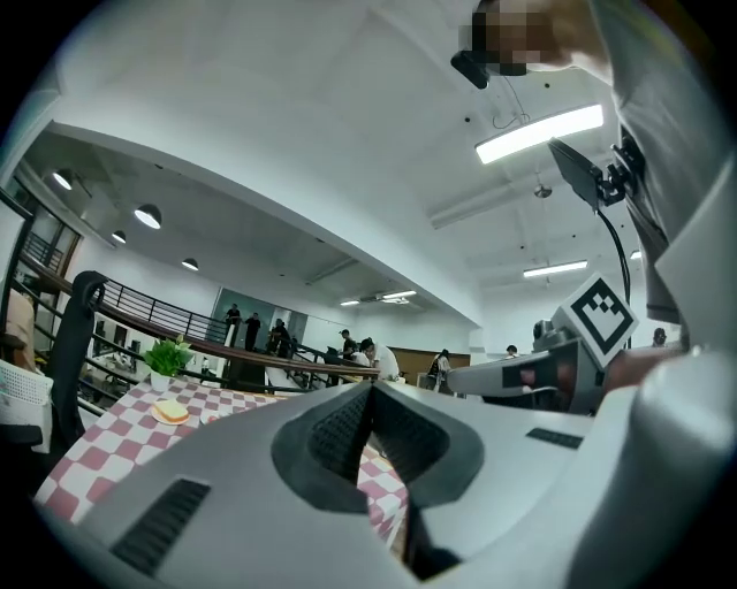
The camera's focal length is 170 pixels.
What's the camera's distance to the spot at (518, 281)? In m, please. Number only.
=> 3.77
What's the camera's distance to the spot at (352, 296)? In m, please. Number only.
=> 6.66
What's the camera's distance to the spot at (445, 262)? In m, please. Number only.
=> 3.03
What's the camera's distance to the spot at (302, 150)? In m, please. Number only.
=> 1.46
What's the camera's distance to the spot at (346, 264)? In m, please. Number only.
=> 4.67
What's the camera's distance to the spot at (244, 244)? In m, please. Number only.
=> 4.54
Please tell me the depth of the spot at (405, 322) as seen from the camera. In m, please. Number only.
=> 5.95
